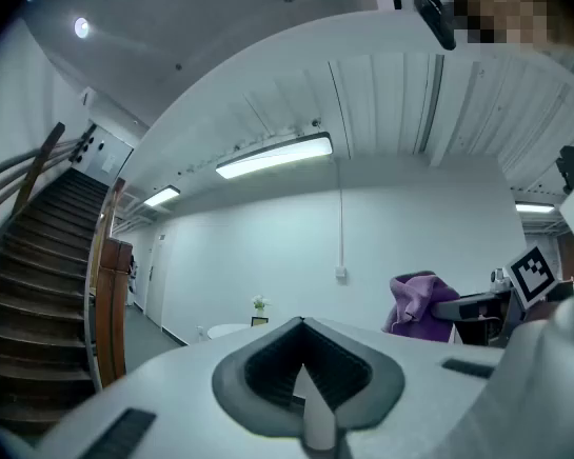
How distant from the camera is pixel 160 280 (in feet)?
8.807

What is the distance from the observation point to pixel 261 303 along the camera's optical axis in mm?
1362

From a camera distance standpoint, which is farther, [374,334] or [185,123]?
[185,123]

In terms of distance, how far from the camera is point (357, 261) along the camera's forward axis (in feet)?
4.229

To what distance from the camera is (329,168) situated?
69.06 inches

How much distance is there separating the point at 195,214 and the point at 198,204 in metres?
0.188

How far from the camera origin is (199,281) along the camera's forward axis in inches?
82.55

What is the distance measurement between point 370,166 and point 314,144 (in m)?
0.793

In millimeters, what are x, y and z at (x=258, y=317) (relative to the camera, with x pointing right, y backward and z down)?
(-272, -1336, 809)

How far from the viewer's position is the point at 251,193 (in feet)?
7.138

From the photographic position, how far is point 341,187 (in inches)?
63.05

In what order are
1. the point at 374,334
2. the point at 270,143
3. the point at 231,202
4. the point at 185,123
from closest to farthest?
the point at 374,334 < the point at 185,123 < the point at 270,143 < the point at 231,202

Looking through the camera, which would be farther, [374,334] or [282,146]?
[282,146]

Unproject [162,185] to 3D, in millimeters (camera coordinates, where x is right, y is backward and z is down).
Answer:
(-2358, -2593, -855)

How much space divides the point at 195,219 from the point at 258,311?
2.101 m

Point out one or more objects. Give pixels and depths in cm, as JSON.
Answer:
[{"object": "cloth", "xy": [420, 303], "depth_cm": 17.5}]

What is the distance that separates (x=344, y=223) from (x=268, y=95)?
4.365ft

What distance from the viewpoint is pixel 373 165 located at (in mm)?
1533
